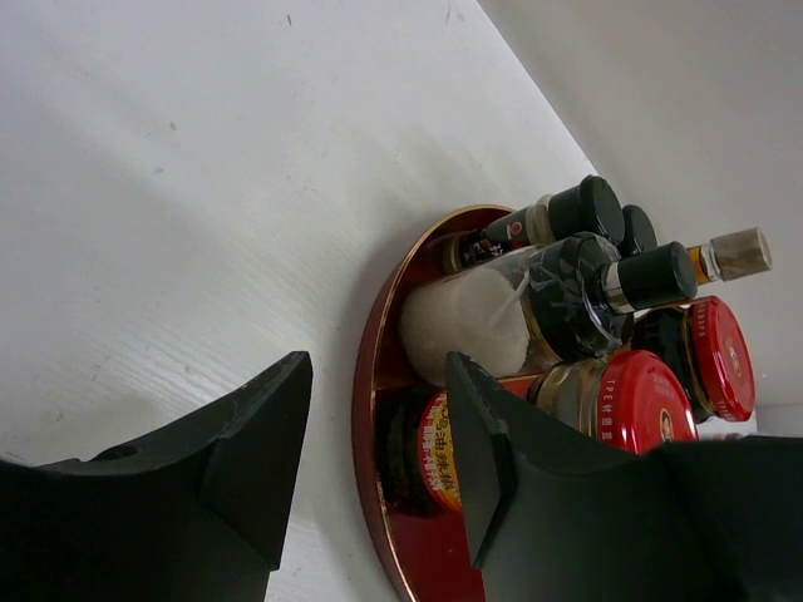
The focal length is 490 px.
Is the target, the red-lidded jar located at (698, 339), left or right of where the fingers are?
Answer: Right.
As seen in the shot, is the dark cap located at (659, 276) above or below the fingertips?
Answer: Above.
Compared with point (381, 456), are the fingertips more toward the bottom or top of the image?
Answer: Top.
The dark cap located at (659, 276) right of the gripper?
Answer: Yep.
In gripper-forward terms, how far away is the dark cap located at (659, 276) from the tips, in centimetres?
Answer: Around 5.1 cm.
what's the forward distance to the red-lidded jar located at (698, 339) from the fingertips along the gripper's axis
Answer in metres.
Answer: Around 0.058 m.
